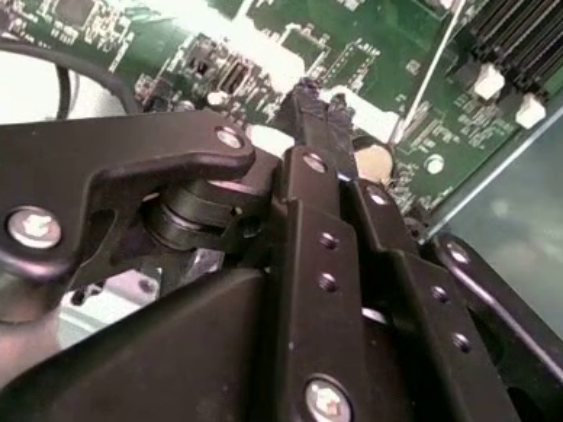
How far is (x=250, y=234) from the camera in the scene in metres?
0.117

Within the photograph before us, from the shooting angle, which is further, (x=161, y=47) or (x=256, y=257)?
(x=161, y=47)

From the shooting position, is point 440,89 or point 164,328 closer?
point 164,328

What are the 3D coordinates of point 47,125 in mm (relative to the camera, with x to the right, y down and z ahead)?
(-37, -13, 88)

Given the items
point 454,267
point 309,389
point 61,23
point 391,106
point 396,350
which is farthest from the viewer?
point 391,106

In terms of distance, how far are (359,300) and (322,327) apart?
1.1 cm

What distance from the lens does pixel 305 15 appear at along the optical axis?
0.639 ft

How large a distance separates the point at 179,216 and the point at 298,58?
4.40 inches

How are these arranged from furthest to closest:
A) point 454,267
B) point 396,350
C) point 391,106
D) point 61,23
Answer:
point 391,106 > point 61,23 > point 454,267 > point 396,350

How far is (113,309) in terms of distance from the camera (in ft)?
0.536

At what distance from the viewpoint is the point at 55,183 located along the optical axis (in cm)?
7.8

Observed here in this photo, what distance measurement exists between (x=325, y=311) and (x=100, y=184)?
0.038 metres

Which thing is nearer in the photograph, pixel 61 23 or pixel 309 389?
pixel 309 389

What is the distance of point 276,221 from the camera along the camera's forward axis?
10.2 centimetres

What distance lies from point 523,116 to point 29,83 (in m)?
0.186

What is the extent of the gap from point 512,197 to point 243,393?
6.83 inches

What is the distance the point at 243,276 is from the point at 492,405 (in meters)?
0.038

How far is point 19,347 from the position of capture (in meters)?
0.068

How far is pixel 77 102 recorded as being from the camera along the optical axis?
229 millimetres

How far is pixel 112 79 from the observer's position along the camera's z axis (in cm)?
19.6

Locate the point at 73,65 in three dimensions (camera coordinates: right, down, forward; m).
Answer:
(-0.073, -0.051, 0.196)

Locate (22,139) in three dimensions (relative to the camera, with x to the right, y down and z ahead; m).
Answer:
(-0.038, -0.010, 0.082)

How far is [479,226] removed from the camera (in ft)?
0.736
